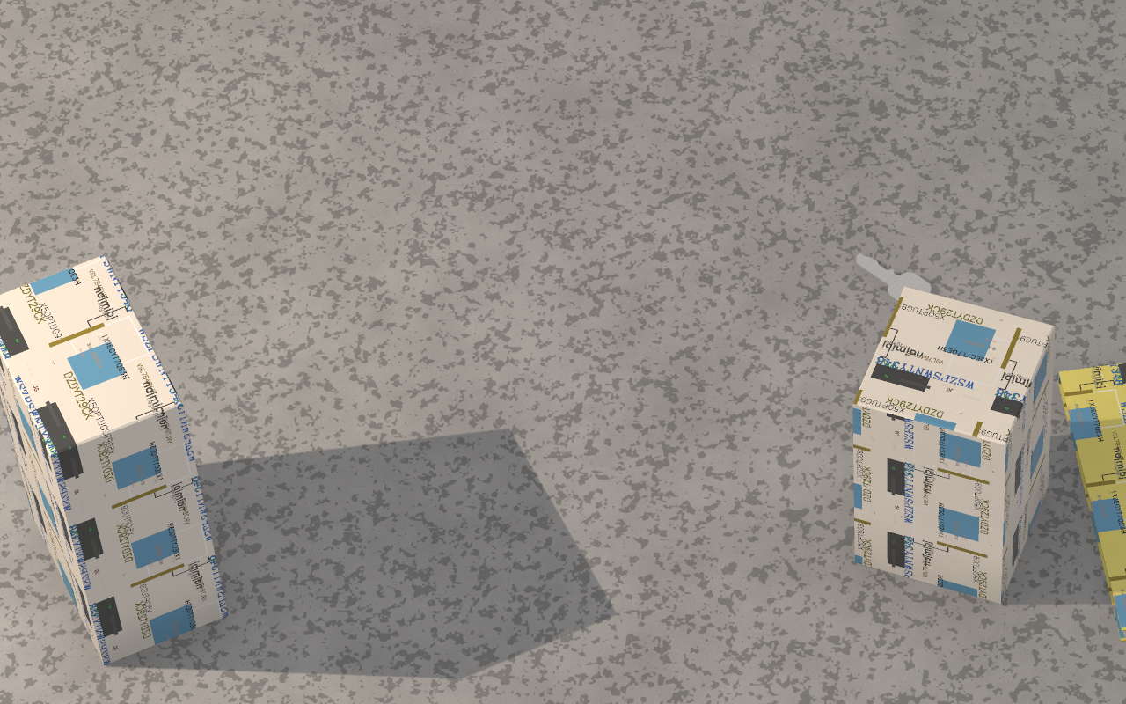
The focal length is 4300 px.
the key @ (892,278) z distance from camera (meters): 2.10
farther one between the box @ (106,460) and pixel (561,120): pixel (561,120)
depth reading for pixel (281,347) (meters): 2.10
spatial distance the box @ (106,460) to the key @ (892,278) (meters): 0.43
